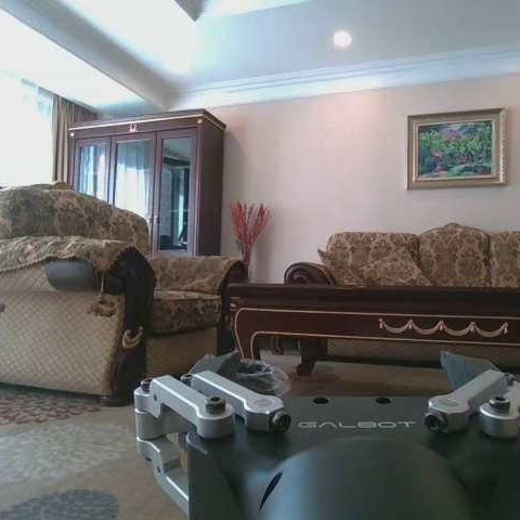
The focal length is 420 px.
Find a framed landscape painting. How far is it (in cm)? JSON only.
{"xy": [457, 148], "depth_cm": 347.2}
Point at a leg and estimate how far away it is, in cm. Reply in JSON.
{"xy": [312, 347], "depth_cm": 239.4}
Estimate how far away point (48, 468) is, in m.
1.101
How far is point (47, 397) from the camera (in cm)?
174.7
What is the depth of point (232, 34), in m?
3.321
